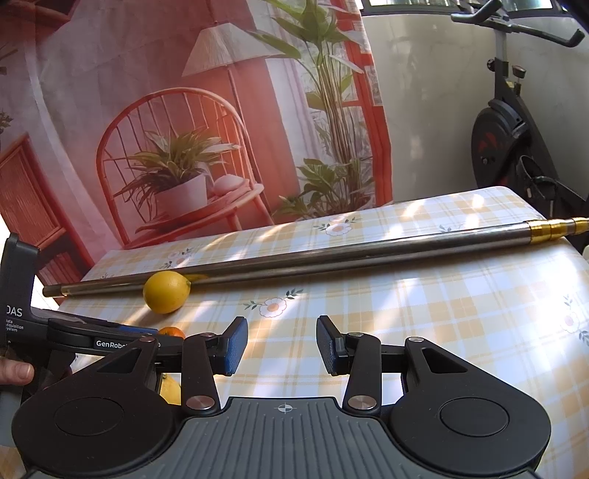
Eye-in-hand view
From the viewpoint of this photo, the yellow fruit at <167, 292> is 0.32 meters away.
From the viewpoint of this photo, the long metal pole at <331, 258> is 0.31 meters away.
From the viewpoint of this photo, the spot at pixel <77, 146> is 0.49 meters away.
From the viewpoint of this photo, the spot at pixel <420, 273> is 0.27 meters away.
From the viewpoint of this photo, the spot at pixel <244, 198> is 0.75 meters away.
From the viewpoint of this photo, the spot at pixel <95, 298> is 0.43 meters away.
